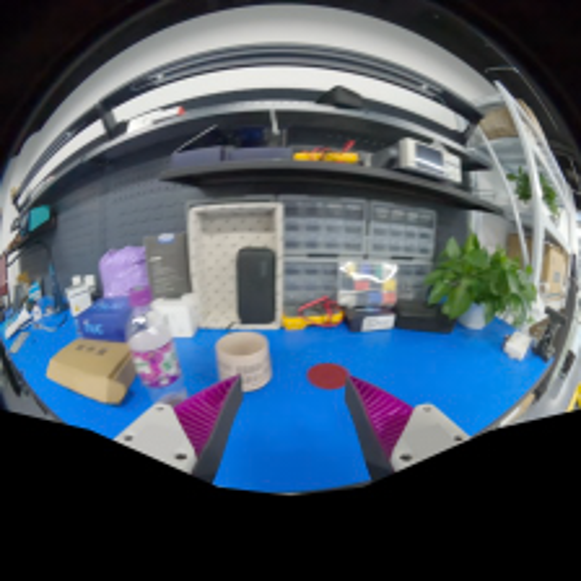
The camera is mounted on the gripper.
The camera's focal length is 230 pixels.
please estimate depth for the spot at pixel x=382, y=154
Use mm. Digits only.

536

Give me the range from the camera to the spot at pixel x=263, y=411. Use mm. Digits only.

349

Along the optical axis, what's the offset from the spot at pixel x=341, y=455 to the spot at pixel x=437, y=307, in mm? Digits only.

353

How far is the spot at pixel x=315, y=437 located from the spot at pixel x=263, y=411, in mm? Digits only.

103

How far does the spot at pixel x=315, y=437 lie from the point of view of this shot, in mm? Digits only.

293

